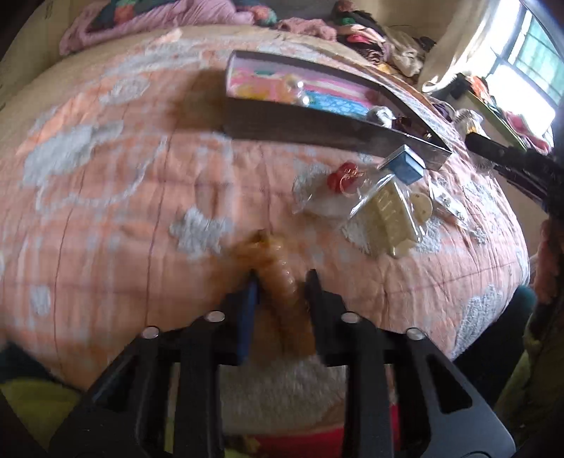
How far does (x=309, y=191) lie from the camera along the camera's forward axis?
0.163 m

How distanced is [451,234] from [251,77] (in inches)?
13.68

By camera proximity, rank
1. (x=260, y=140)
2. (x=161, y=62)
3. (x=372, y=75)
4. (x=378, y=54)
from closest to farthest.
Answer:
(x=260, y=140), (x=161, y=62), (x=372, y=75), (x=378, y=54)

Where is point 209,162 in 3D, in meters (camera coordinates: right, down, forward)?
(-0.053, -0.046, 0.150)

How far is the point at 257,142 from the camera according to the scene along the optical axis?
0.176 metres

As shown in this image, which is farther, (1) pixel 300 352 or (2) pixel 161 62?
(2) pixel 161 62

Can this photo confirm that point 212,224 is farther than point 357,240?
No

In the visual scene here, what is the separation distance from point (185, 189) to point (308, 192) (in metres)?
0.089

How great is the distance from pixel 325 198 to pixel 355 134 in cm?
8.4

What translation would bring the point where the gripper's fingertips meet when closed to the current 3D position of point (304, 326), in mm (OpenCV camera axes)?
(12, 19, -25)

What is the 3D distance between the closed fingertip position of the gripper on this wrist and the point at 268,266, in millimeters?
22

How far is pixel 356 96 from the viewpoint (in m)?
0.337

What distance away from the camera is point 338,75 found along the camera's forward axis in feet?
1.077

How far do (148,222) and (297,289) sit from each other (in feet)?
0.327

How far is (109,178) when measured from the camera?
0.405ft

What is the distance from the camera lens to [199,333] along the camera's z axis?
0.066 m

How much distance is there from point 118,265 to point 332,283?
0.435 ft

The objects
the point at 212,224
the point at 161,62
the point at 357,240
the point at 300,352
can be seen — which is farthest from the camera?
the point at 161,62

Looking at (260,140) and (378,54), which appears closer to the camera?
(260,140)

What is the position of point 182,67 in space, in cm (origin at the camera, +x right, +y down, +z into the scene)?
(-16.9, -26.9, 27.1)

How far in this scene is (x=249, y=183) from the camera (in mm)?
152

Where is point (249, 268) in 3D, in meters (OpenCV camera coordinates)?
(-0.018, 0.025, 0.120)

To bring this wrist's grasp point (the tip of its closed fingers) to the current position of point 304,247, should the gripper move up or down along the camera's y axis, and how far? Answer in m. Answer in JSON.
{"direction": "up", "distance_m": 0.020}

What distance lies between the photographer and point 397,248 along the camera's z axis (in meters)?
0.150

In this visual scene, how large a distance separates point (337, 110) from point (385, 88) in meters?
0.207

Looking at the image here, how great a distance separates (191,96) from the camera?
8.30 inches

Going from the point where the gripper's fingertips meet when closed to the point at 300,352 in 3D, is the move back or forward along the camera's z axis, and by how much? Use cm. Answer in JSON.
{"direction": "back", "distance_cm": 2.4}
